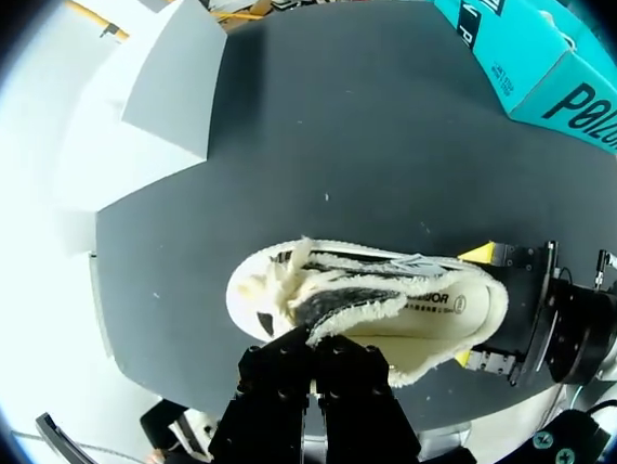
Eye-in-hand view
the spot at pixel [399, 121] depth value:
21.6 cm
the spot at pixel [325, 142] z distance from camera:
23.5 cm
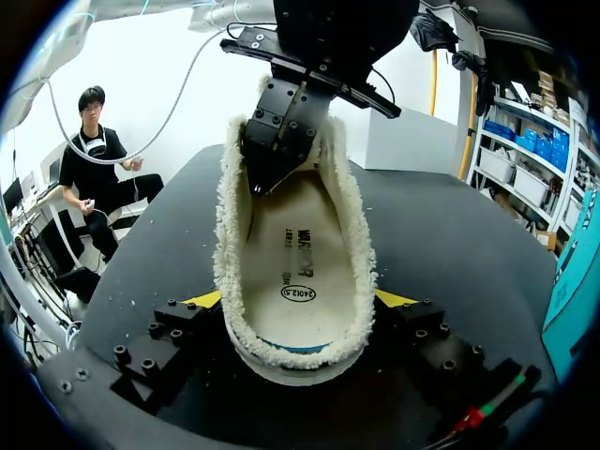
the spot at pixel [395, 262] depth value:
15.2 cm
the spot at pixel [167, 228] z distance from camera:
18.5 cm
